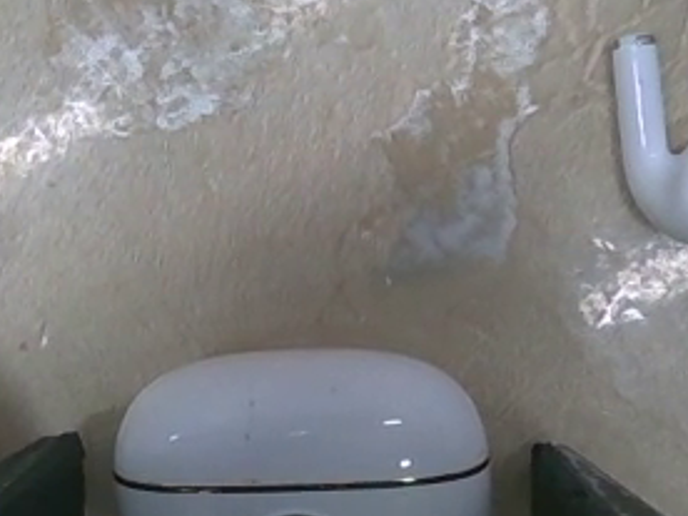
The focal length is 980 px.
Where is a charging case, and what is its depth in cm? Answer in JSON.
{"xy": [305, 492], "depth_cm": 12.9}
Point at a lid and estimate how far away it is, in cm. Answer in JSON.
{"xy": [317, 417], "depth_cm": 13.0}
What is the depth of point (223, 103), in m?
0.143
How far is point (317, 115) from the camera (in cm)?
14.3
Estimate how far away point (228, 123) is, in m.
0.144
